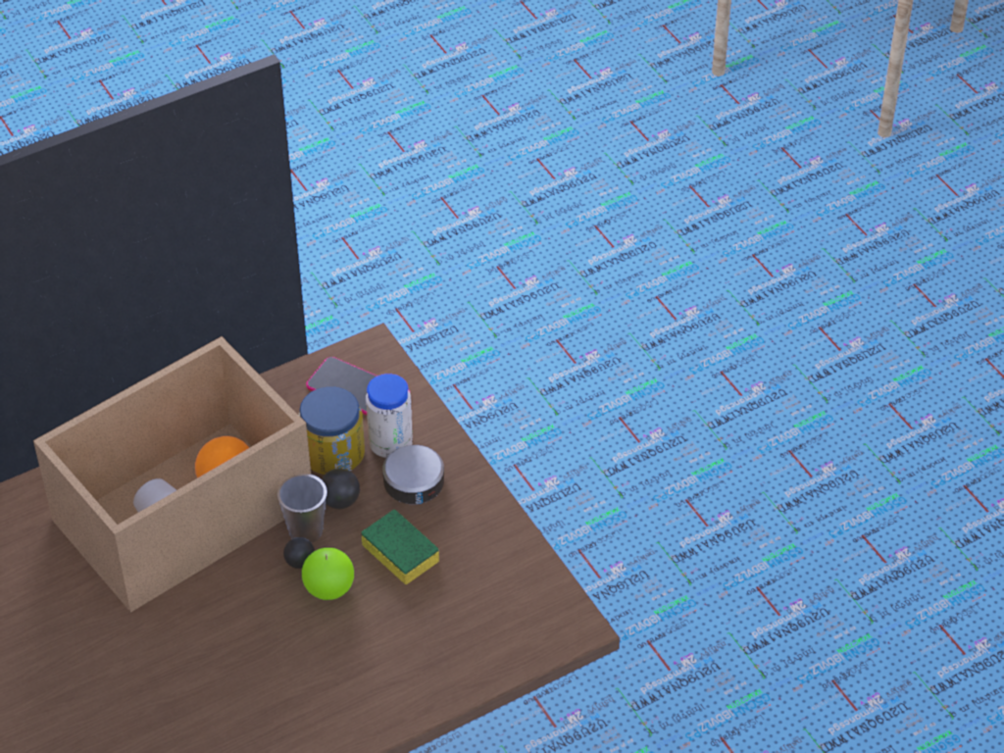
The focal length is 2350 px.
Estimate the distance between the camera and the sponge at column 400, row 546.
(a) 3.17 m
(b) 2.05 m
a
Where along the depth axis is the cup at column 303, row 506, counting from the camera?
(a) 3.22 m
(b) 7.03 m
a
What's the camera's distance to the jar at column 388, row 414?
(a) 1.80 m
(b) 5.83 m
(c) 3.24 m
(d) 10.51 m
c
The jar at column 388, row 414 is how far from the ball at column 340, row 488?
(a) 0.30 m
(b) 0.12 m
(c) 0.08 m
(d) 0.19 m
b
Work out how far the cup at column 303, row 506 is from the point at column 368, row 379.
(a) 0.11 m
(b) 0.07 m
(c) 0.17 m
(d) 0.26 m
d
